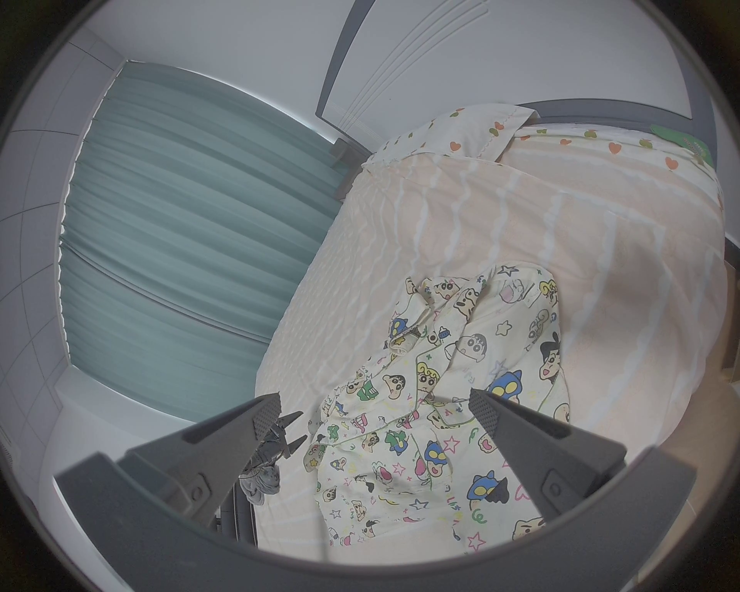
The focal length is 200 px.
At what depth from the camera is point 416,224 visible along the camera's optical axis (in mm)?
380

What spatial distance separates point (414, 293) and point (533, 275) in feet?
0.59

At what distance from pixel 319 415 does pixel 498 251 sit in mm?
571

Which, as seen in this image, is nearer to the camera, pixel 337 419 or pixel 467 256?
pixel 467 256

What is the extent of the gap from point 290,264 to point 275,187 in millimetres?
606

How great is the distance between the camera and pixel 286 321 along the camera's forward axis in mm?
1241

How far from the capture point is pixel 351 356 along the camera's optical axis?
19.23 inches

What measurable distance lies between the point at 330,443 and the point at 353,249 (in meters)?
0.62

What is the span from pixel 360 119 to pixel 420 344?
100.6cm

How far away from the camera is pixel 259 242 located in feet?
4.51

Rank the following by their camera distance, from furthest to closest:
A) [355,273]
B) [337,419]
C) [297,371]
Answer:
1. [297,371]
2. [355,273]
3. [337,419]

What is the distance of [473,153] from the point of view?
32.4 cm

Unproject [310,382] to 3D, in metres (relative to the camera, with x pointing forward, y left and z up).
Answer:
(0.633, 0.200, -0.294)

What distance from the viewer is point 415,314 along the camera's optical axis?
31.1cm

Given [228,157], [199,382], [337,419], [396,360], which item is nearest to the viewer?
[396,360]

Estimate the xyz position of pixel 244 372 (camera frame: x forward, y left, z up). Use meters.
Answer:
(1.777, 1.291, -0.787)

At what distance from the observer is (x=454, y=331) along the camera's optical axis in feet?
0.87

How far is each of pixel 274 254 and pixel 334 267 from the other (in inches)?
33.90

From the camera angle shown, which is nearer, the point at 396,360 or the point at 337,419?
the point at 396,360

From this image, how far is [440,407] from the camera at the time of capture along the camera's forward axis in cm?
23.9

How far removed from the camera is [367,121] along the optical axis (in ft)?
2.40

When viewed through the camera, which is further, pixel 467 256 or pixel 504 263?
pixel 467 256

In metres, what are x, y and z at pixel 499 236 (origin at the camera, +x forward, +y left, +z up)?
(0.251, -0.190, 0.086)
